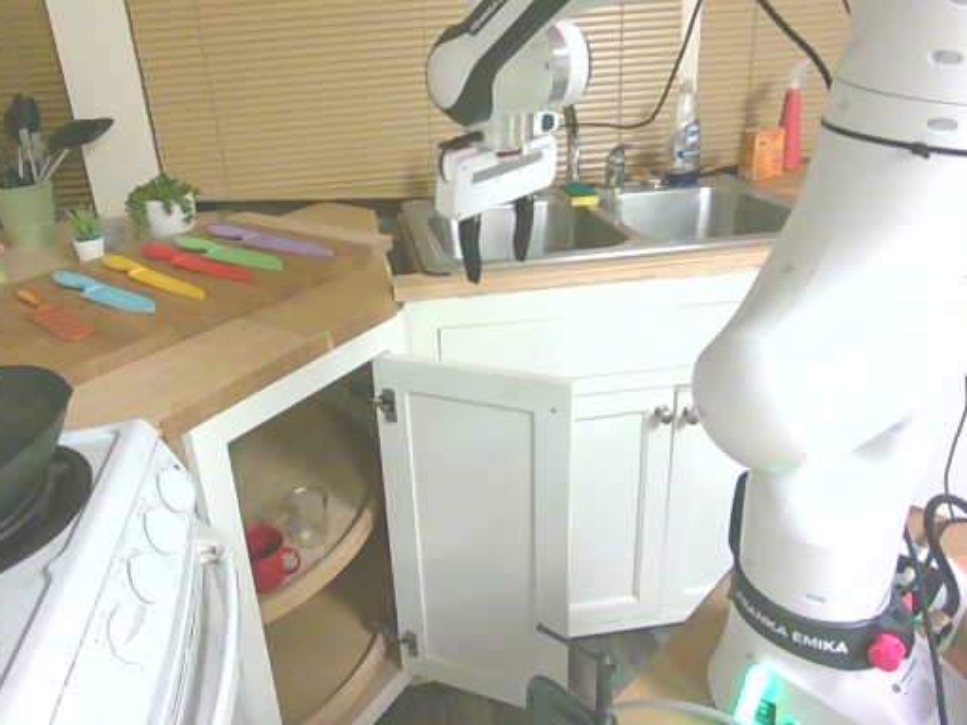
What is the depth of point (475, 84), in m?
0.734
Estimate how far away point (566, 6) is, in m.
0.637
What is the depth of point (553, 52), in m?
0.770
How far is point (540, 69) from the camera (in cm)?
76.7
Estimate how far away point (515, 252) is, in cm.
103.0
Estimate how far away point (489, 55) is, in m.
0.705
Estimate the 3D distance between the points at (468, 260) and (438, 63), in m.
0.284
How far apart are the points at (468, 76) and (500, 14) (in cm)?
7.2
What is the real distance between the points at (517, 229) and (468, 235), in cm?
10.1
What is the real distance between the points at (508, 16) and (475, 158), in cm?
23.4
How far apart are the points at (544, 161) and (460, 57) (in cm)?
28.0
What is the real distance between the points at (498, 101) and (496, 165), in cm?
16.5
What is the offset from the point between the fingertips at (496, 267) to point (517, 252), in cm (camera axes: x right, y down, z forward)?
3.1, -2.2, 1.8
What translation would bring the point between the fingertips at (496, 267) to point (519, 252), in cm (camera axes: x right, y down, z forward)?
3.3, -2.1, 1.6
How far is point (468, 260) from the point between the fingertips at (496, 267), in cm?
5.8
